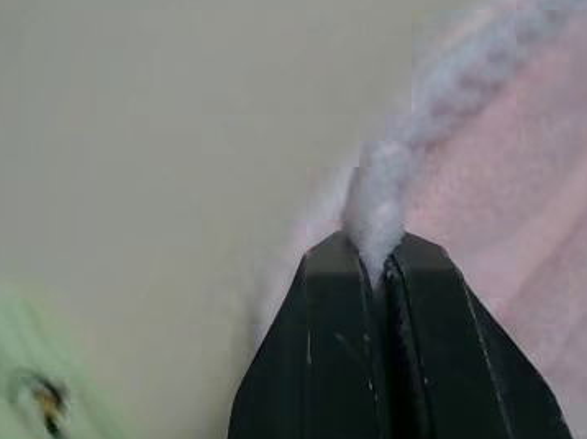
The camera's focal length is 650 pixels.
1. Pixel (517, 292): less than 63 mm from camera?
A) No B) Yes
A
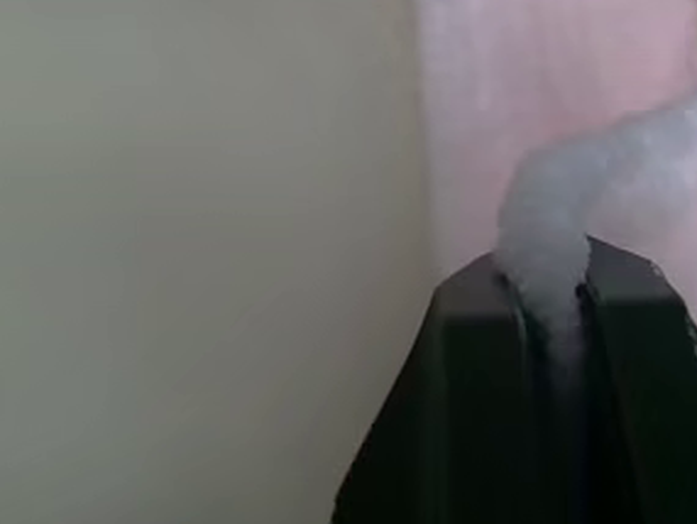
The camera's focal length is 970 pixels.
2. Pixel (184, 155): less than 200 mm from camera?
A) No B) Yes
B
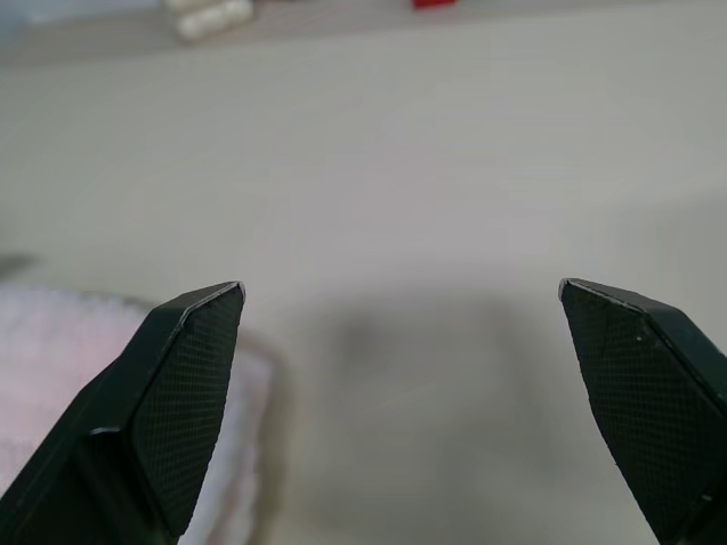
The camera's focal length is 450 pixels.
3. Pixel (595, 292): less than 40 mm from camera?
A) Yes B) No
B
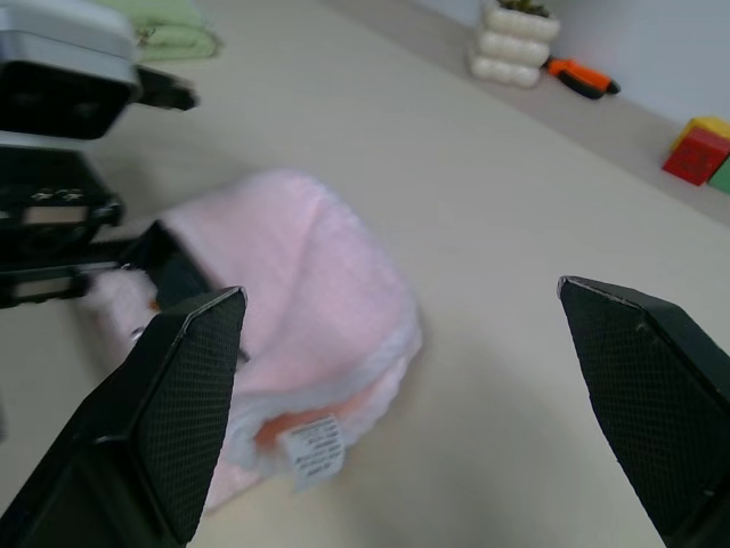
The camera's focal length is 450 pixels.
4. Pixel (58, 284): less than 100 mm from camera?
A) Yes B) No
B
